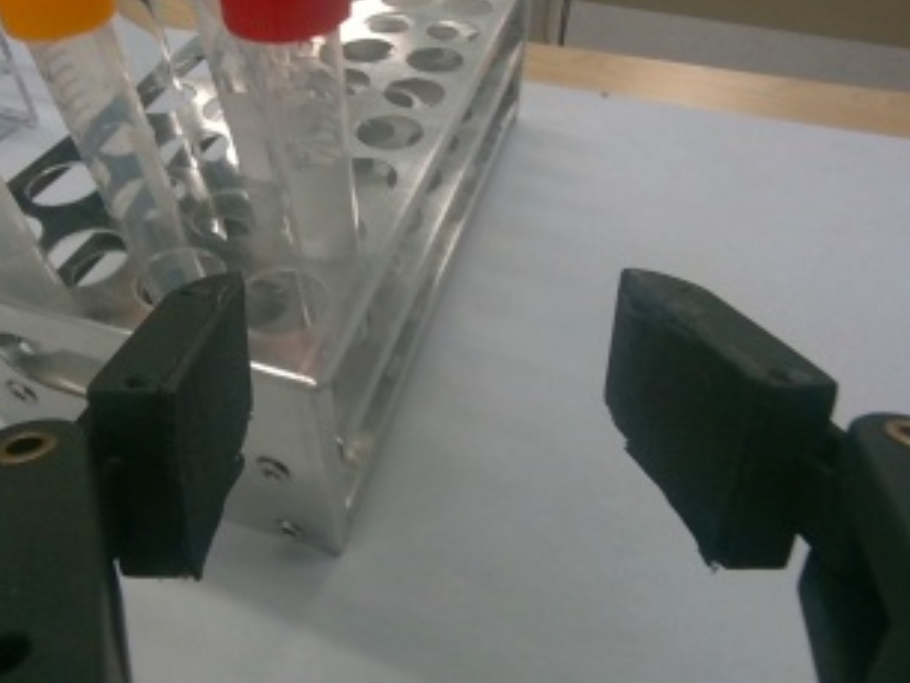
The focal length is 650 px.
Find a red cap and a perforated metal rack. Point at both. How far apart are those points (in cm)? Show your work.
Red cap: at (284, 4), depth: about 9.5 cm
Perforated metal rack: at (434, 28), depth: about 22.7 cm
Gap across the image: about 6.6 cm
Depth gap = 22.7 - 9.5 = 13.2 cm
Distance = sqrt(gap across the image^2 + depth gap^2) = sqrt(6.6^2 + 13.2^2) = 14.8 cm
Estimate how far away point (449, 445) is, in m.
0.194
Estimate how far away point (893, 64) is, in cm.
179.6
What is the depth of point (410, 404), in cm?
20.5
